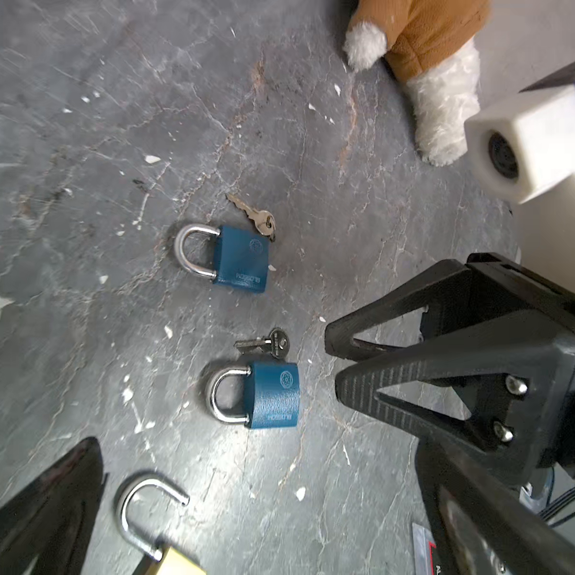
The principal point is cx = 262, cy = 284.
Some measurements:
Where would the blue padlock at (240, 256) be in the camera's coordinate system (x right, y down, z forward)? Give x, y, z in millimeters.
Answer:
(-15, -10, 208)
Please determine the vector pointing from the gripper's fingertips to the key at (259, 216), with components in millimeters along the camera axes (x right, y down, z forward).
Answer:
(-2, -89, 143)
